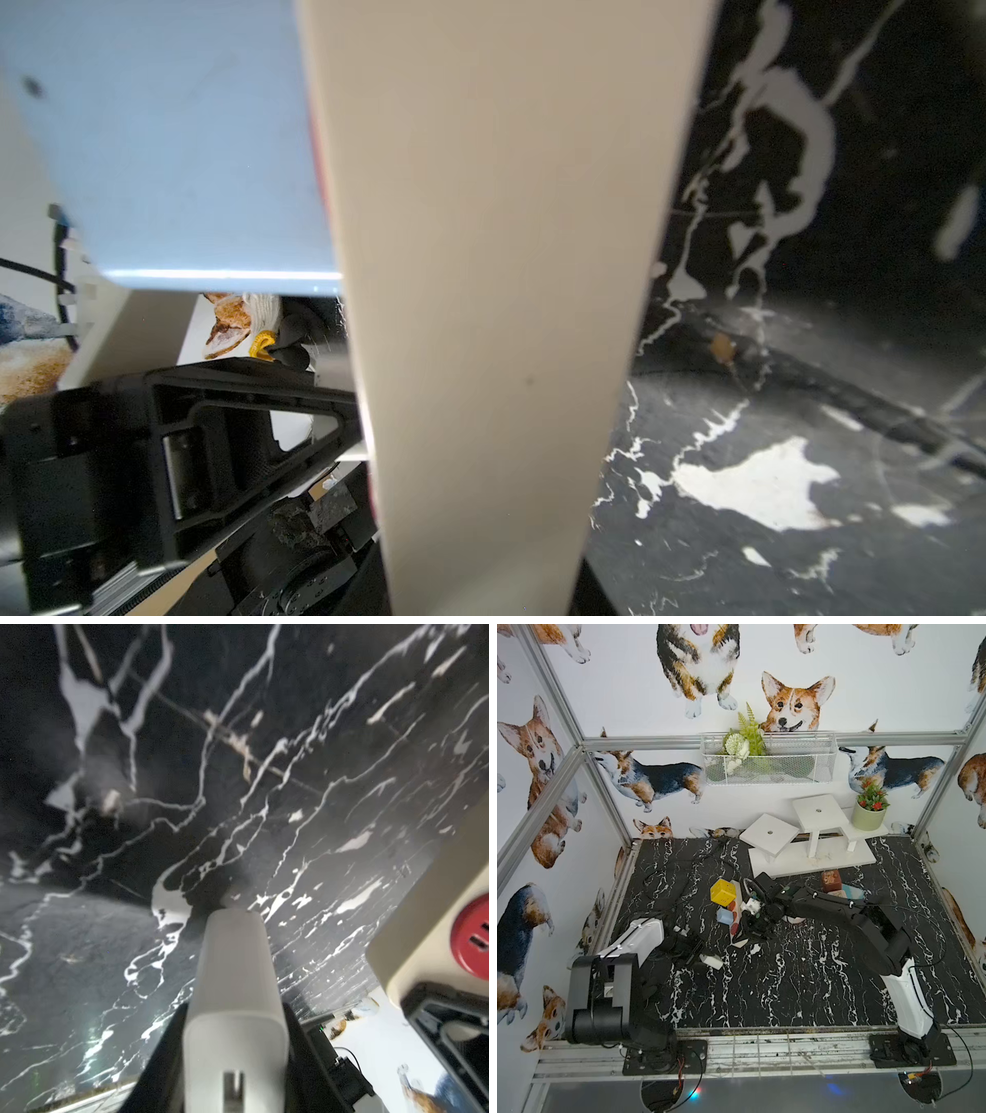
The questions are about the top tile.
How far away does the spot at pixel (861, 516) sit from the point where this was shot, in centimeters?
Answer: 7.8
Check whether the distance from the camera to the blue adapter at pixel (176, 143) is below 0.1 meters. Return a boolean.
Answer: true
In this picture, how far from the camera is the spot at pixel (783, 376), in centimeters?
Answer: 7.8
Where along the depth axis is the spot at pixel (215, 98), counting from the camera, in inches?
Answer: 1.7
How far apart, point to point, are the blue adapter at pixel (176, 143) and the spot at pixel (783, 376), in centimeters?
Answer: 11.8
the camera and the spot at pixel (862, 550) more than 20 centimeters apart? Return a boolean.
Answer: false
